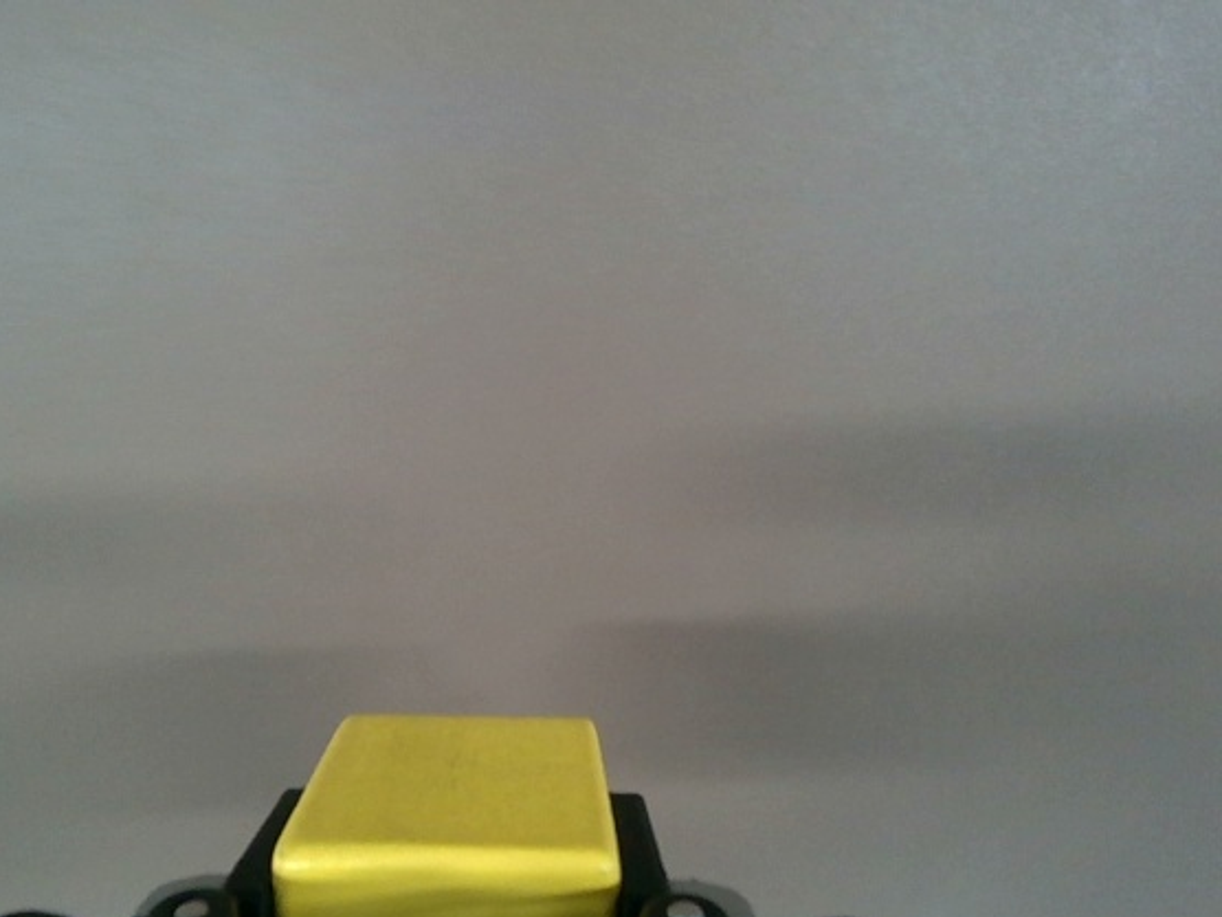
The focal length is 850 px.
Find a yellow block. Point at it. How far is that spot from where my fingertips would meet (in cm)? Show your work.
Where the fingertips would meet: pixel (468, 841), depth: about 16.4 cm
Yellow block: pixel (447, 867), depth: about 12.2 cm
Ahead = object depth - fingertip depth = 12.2 - 16.4 = -4.2 cm
Right of the fingertips: about 0.0 cm
Down from the fingertips: about -1.1 cm
Straight-line distance = sqrt(ahead^2 + right^2 + down^2) = sqrt((-4.2)^2 + 0.0^2 + (-1.1)^2) = 4.3 cm
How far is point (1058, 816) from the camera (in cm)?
29.7
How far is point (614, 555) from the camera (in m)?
0.276
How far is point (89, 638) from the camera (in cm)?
29.0
